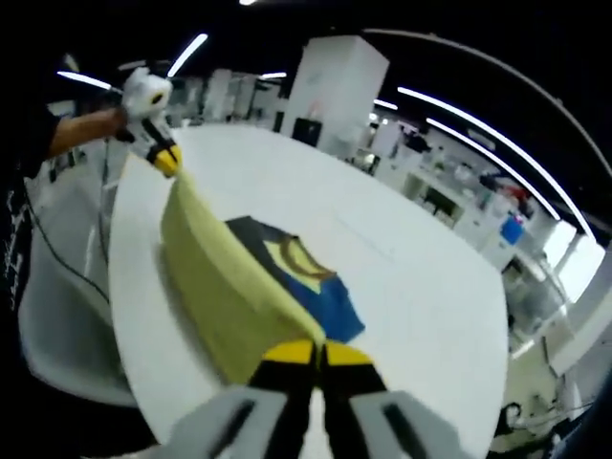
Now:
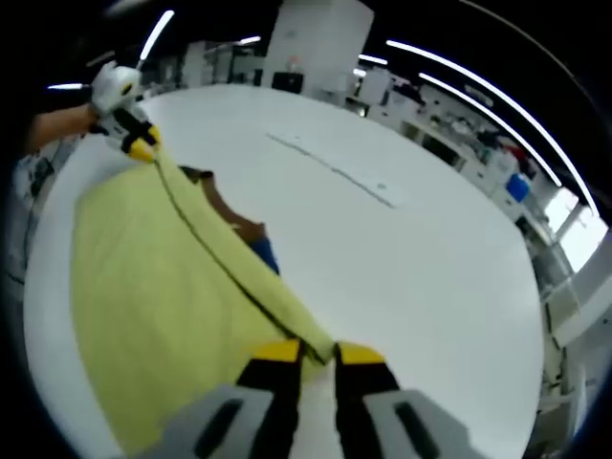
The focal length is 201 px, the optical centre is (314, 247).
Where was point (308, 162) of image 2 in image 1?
[348, 232]
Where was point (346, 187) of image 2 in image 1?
[371, 252]
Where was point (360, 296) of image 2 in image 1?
[381, 307]
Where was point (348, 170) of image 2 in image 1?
[371, 239]
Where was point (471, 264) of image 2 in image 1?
[443, 296]
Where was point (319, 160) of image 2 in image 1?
[354, 231]
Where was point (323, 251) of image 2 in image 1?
[364, 287]
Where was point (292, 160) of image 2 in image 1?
[339, 231]
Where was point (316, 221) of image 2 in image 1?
[359, 272]
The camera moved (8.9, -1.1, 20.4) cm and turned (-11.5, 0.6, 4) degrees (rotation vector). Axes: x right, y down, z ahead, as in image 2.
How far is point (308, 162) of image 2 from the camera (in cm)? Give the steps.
Match in image 1: (348, 232)
Lens distortion: too large to triangulate
Depth by eye ≈ 30.2 cm
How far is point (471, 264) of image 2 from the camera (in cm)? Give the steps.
Match in image 1: (443, 296)
Lens distortion: too large to triangulate
Depth by eye ≈ 23.5 cm
